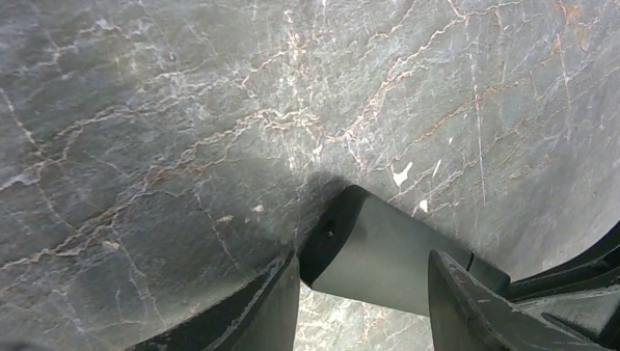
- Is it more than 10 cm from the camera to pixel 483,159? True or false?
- true
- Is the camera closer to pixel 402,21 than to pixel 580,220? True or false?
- true
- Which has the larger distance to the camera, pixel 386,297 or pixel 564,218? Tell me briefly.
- For pixel 386,297 versus pixel 564,218, the deeper object is pixel 564,218.
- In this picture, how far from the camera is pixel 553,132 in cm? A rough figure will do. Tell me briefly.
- The estimated depth of pixel 553,132 from the camera is 25 cm.
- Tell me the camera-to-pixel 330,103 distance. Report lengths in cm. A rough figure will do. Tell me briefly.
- The estimated depth of pixel 330,103 from the camera is 14 cm.
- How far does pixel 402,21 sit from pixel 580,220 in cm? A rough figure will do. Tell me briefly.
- A string stretched from pixel 580,220 to pixel 402,21 would measure 29 cm.
